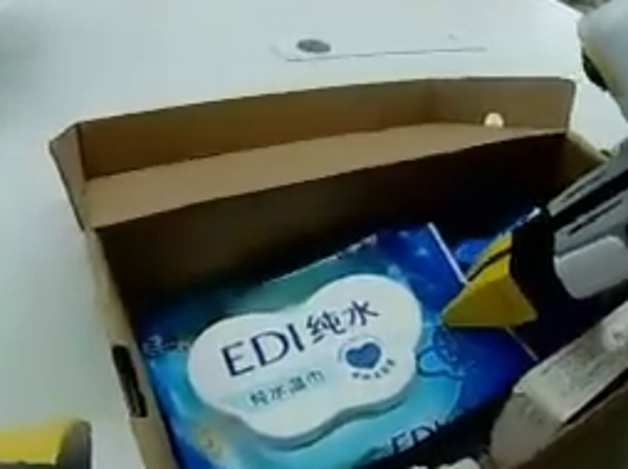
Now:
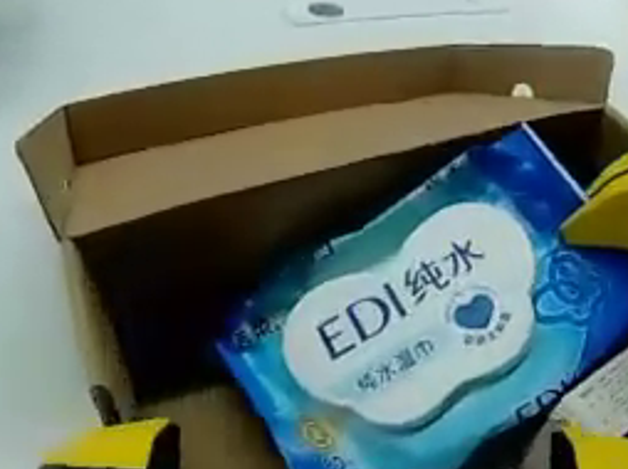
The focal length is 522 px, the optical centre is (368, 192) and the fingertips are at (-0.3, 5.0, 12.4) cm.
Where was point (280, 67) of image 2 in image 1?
[273, 97]
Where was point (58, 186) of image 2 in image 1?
[77, 189]
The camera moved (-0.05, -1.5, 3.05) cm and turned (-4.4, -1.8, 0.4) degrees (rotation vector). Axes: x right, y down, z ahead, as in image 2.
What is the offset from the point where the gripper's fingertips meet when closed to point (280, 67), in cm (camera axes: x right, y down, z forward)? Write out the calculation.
Same point in image 1: (273, 97)
Lens distortion: small
Without the rotation = (273, 97) rotated by (4.4, 1.8, -0.4) degrees = (288, 56)
Shift in y = 56 − 67 = -11 px
Pixels from centre = 56 − 192 = -136 px
Depth = (focal length × move down − pixels from centre × move ahead) / shift = (522 × (-1.5) − (-136) × 3.05) / (-11) = (-783 − (-414.8)) / (-11) = -368.2 / (-11) = 33.5 cm
Right of the camera ≈ -5.8 cm
Down from the camera ≈ -8.3 cm
Offset = (right, down, depth) − fingertips = (-5.8, -8.3, 33.5) − (-0.3, 5.0, 12.4) = (-5.5, -13.3, 21.1) cm
Between the fingers? no
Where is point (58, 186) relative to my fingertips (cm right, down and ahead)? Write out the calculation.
Same point in image 1: (77, 189)
Lens distortion: too large to triangulate
Estimated depth ≈ 19.5 cm
Right of the camera ≈ -13.3 cm
Down from the camera ≈ -0.3 cm
Offset = (right, down, depth) − fingertips = (-13.3, -0.3, 19.5) − (-0.3, 5.0, 12.4) = (-13.0, -5.3, 7.1) cm
Between the fingers? no
